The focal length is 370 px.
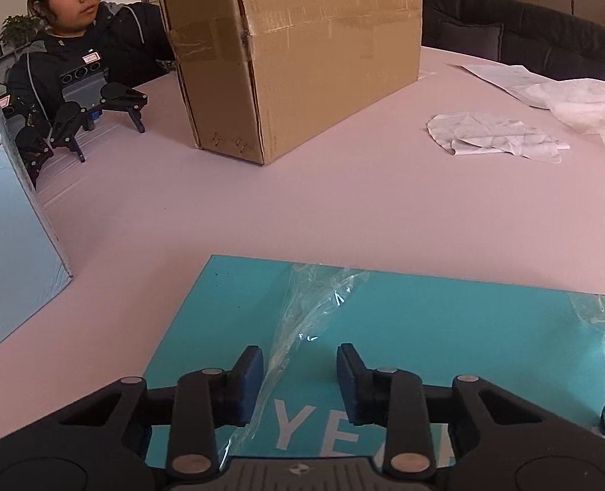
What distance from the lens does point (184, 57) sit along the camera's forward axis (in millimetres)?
350

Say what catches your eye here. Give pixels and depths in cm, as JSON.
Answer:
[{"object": "brown cardboard box", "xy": [297, 34], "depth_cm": 32.7}, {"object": "flat teal YEARCON box", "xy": [451, 333], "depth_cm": 16.4}, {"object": "black sofa", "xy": [575, 44], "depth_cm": 122.9}, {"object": "pale pink table", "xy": [351, 203], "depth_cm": 30.9}]

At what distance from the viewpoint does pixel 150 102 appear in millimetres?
649

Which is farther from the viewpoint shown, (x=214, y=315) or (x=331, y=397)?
(x=214, y=315)

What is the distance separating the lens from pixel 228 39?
296 millimetres

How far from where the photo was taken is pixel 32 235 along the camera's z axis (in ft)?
0.73

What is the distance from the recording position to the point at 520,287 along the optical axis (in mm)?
180

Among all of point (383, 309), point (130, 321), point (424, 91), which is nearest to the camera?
point (383, 309)

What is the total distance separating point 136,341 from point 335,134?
31.6cm

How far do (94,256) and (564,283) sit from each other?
0.38 m

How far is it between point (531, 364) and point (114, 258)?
0.998 feet

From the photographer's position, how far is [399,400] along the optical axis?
81mm

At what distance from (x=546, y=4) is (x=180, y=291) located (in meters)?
7.29

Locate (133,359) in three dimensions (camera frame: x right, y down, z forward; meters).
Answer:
(-0.105, 0.070, 0.208)

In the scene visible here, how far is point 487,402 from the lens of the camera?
0.260 ft

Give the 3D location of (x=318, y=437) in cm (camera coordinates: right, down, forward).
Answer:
(0.7, 7.5, 13.3)

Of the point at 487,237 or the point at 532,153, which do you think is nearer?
the point at 487,237

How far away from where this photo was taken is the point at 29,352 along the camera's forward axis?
0.21 metres
